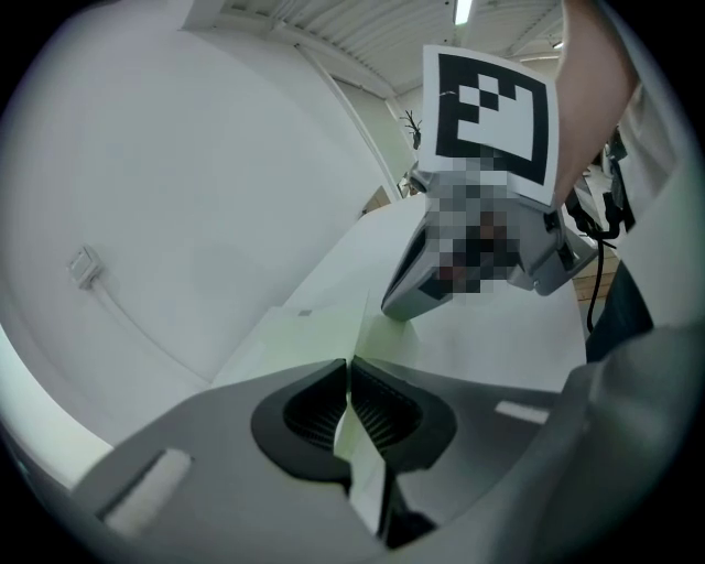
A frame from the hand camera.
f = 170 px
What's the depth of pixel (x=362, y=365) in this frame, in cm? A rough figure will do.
~10 centimeters
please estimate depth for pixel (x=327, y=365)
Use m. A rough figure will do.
~0.10 meters
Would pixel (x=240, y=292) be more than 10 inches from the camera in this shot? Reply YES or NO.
YES
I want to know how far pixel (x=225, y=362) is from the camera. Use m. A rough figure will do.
~0.40 meters
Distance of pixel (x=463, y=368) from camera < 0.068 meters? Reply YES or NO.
NO
